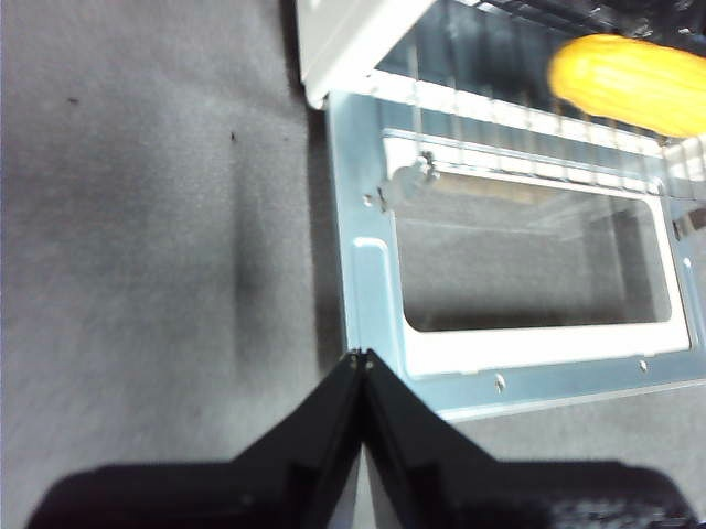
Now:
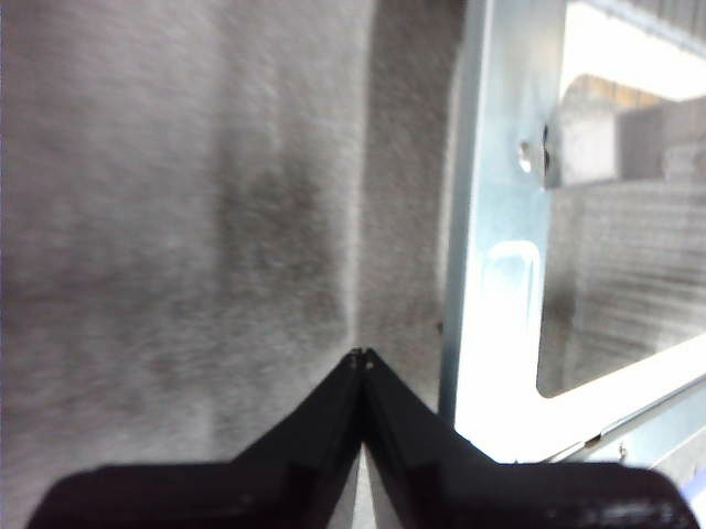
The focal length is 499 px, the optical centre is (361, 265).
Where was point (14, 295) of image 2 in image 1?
[148, 275]
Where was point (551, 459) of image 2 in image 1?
[430, 368]
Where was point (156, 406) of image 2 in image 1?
[206, 337]
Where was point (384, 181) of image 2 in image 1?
[326, 234]
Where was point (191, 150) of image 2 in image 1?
[224, 218]
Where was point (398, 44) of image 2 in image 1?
[326, 171]
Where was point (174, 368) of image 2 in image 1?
[215, 319]
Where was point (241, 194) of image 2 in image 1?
[247, 238]
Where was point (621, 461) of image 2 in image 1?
[498, 388]
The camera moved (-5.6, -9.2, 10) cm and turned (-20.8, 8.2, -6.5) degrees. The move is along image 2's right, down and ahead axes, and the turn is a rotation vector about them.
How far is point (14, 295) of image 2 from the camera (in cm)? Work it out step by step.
Match in image 1: (148, 275)
Lens distortion: small
With the camera's turn undone = (148, 275) rotated by (20.8, -8.2, 6.5) degrees = (48, 46)
Shift in y = 46 - 295 = -249 px
Pixels from centre = 46 - 265 = -219 px
Depth = (focal length · move down - pixels from centre · move ahead) / shift = (499 · (-9.2) - (-219) · 10) / (-249) = (-4590.8 - (-2190)) / (-249) = -2400.8 / (-249) = 9.6 cm
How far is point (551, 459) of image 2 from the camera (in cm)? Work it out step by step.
Match in image 1: (430, 368)
Lens distortion: small
With the camera's turn undone = (430, 368) rotated by (20.8, -8.2, 6.5) degrees = (356, 188)
Shift in y = 188 - 459 = -271 px
Pixels from centre = 188 - 265 = -77 px
Depth = (focal length · move down - pixels from centre · move ahead) / shift = (499 · (-9.2) - (-77) · 10) / (-271) = (-4590.8 - (-770)) / (-271) = -3820.8 / (-271) = 14.1 cm
